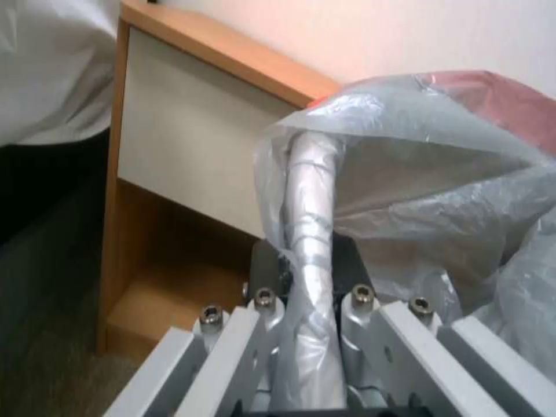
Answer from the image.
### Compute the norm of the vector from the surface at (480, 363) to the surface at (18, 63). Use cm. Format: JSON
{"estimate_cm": 39.5}

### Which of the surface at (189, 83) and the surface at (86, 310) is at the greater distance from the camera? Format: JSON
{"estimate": "surface at (86, 310)"}

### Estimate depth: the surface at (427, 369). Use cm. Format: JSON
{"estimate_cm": 6.9}

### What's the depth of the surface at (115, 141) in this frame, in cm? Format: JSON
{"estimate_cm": 36.7}

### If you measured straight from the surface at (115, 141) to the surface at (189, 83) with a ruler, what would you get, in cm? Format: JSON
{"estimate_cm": 11.9}

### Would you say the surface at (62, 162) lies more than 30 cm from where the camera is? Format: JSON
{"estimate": true}

